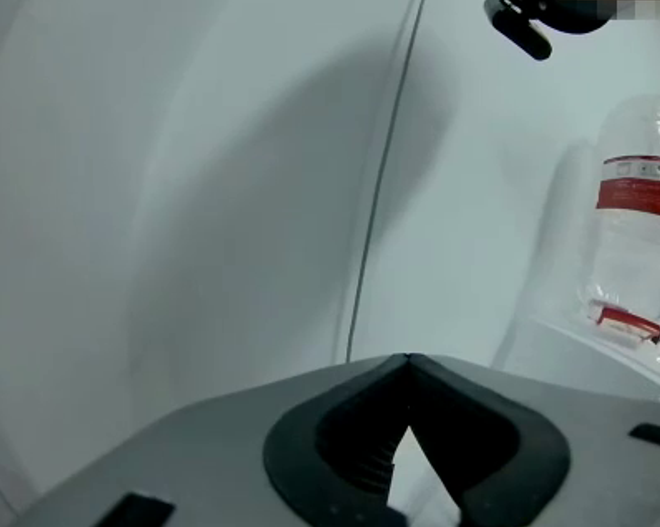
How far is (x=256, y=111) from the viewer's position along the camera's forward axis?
0.847 ft

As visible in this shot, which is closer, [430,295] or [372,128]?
[372,128]

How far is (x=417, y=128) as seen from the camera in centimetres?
27.7

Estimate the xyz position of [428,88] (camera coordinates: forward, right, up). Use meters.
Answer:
(0.263, 0.117, 0.232)

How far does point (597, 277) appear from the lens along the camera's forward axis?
29.5 cm

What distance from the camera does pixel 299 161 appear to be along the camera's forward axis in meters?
0.28

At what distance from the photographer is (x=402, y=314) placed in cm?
34.2

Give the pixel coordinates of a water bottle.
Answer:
(649, 221)

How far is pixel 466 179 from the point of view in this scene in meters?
0.30

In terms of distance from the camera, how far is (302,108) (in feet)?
0.86

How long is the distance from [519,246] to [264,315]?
1.336ft

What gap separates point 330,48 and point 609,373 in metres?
0.57

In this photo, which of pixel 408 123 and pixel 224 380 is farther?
pixel 224 380

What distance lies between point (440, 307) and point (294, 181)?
0.27m

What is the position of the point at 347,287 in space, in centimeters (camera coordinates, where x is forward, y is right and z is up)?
(32.2, 2.1, -3.1)

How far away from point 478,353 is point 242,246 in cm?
41.0

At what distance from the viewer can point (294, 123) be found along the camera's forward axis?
0.871ft

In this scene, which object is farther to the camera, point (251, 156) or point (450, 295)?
point (450, 295)
